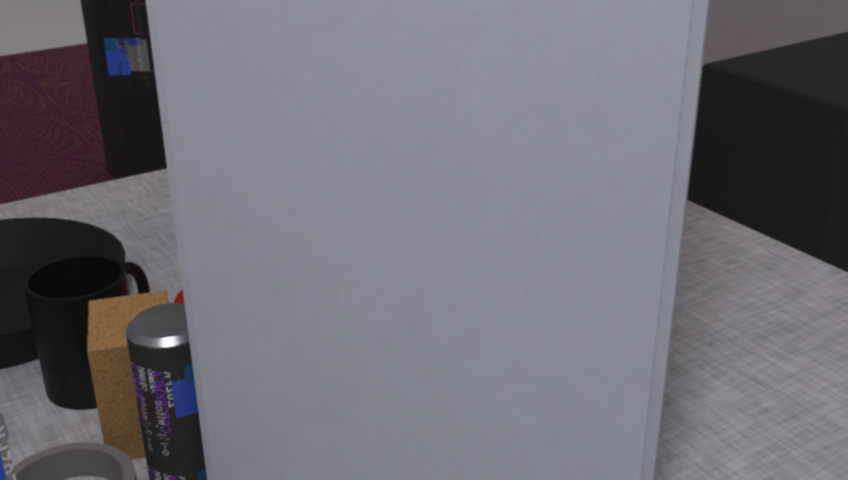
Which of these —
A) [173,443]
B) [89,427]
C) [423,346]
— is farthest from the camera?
[89,427]

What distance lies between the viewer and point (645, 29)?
0.451 m

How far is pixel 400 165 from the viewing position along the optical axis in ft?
1.684

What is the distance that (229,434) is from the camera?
2.054 feet

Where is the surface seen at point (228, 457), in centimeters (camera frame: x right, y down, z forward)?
(-12.3, 13.7, 63.5)

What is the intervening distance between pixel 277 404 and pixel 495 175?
208 mm

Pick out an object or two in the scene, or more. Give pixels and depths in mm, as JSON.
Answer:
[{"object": "mug", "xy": [71, 319], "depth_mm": 756}]

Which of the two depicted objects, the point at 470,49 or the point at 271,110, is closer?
the point at 470,49

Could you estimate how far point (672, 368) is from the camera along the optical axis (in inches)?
32.97

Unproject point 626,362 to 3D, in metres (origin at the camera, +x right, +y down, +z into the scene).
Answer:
(0.106, 0.064, 0.526)

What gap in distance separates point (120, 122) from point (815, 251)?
2402 mm

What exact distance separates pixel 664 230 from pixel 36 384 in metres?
0.562

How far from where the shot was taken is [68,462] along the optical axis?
0.711 m

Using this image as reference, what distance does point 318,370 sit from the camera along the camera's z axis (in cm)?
58.5

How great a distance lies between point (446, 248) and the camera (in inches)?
20.74

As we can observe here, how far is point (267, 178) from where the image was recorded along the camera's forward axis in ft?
1.767

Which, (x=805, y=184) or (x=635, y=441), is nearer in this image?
(x=635, y=441)

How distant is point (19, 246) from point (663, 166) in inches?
29.23
